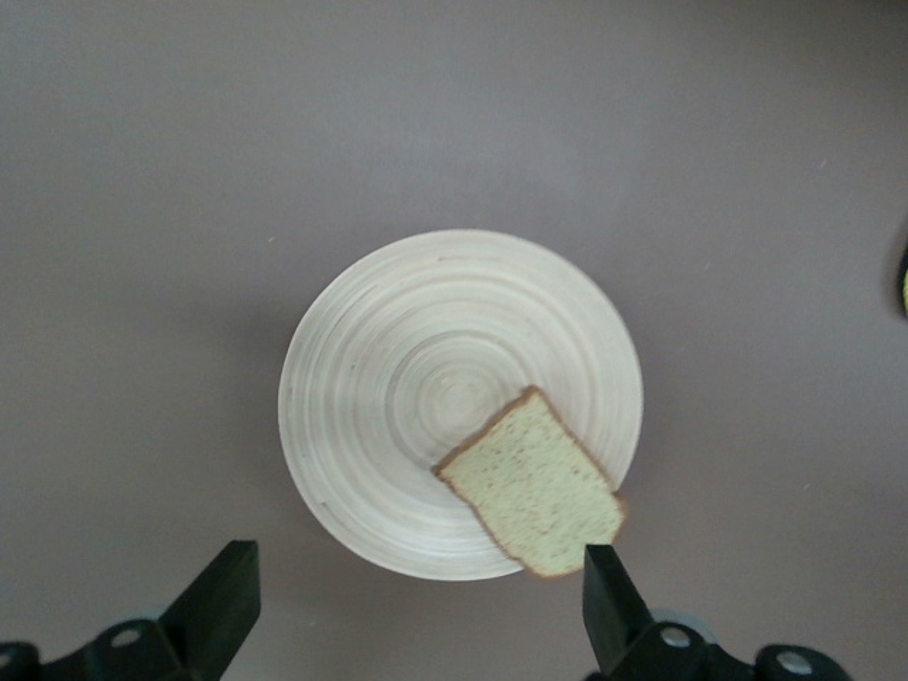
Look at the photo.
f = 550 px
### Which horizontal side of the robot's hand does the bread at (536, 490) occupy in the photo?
right

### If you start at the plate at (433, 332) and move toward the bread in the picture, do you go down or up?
down

